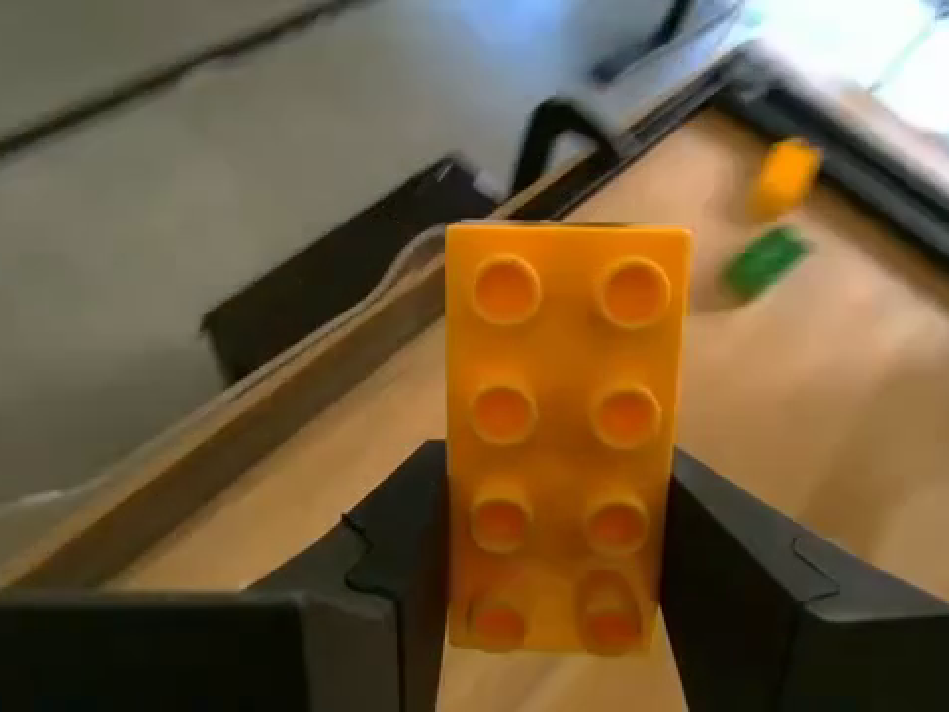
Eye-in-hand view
Query: What's the biggest dimension of the orange block at (564, 299)? Report lengths in centimeters. Reply in plain English.
Result: The longest side of the orange block at (564, 299) is approximately 6 centimetres.
Query: 1 centimetre wide hole, the orange block at (564, 299) pass or not
Result: no
Query: Taking depth into account, what's the distance between the green block at (758, 267) and the orange block at (564, 299)? Report lengths in centimeters. Reply in plain English.
Result: Measured in 3D, the distance from the green block at (758, 267) to the orange block at (564, 299) is 41 centimetres.
Query: Estimate the camera's range to the green block at (758, 267). Report lengths in centimeters. Reply in plain English.
Result: Relative to the camera, the green block at (758, 267) sits at a depth of 45 centimetres.
